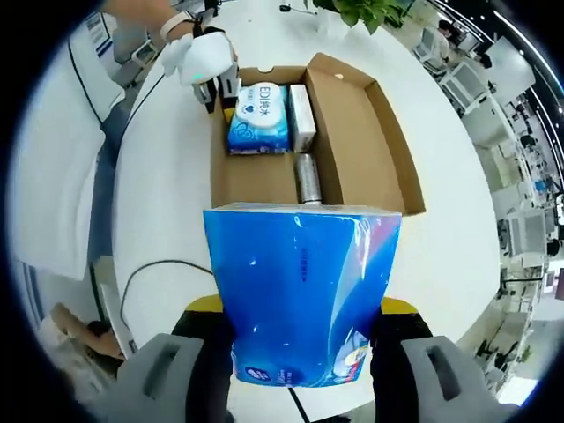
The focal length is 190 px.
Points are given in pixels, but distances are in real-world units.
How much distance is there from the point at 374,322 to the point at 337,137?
232 millimetres

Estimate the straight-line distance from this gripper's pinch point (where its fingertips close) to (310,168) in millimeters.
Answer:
199

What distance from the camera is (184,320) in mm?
67

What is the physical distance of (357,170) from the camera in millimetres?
242

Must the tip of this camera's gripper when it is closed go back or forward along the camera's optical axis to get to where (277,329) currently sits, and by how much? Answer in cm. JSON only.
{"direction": "back", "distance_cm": 5.7}

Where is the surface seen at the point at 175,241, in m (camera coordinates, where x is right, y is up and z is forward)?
(-0.197, -0.045, 0.259)

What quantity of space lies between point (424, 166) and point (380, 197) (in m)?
0.25

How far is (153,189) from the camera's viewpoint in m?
0.27

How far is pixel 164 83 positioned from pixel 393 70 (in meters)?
0.76

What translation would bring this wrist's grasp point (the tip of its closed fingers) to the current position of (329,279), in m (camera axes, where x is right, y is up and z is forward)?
(0.002, 0.030, -0.059)

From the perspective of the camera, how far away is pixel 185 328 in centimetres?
6.1

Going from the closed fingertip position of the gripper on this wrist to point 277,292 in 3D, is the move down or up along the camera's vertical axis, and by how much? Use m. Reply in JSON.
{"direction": "up", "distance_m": 0.024}

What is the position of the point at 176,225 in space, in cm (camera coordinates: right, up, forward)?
(-19.8, -1.8, 26.5)

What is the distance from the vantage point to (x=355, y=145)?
0.25 m

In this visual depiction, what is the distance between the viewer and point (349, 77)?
0.29 meters

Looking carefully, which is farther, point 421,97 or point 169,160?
point 421,97

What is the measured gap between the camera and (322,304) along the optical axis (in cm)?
6.8

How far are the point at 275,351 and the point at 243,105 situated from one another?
1.033 feet

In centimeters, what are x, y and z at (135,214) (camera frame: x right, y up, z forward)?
(-30.0, 0.0, 25.3)

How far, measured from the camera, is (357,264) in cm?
6.9

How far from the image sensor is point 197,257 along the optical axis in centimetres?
26.1

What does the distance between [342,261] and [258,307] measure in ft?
0.13

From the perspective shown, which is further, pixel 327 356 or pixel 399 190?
pixel 399 190

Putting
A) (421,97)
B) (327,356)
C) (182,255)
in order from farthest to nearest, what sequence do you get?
(421,97), (182,255), (327,356)

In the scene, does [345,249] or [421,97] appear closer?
[345,249]

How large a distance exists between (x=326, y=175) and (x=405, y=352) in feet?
0.77

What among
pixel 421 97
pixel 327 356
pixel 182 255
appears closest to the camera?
pixel 327 356
